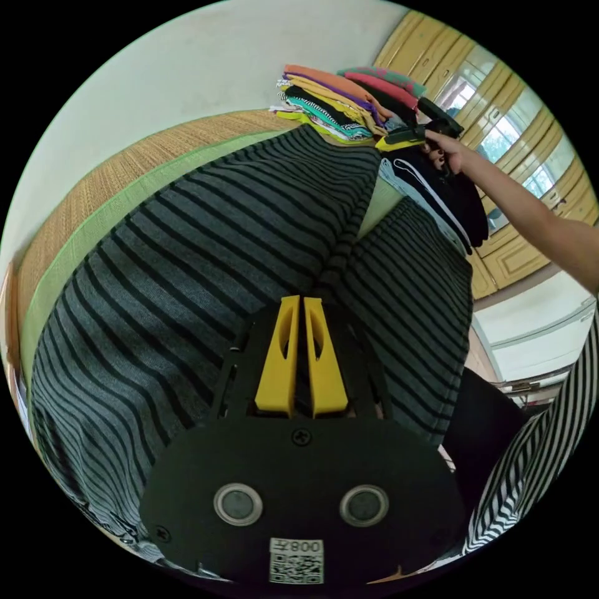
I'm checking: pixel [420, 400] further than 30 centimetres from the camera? Nope.
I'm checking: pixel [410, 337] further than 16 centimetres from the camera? Yep.
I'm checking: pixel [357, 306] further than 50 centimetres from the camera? Nope.
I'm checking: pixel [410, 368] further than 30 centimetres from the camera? Nope.
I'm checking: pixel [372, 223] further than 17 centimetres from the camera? Yep.
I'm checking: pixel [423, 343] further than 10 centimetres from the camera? Yep.
